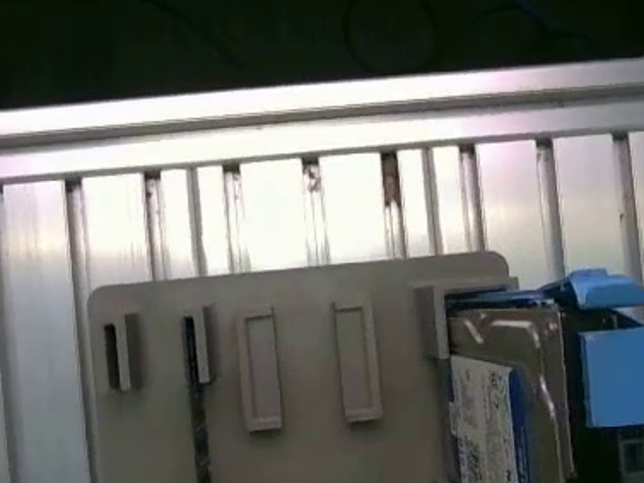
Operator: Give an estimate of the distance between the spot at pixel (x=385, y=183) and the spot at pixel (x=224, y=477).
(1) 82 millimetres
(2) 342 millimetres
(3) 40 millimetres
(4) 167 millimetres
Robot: 4
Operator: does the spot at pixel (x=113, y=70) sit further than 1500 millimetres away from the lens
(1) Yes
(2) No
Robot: 2
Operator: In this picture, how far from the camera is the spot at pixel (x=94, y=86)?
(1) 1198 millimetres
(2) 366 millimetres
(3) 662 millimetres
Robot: 1
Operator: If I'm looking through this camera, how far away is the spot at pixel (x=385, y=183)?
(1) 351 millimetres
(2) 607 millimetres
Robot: 1
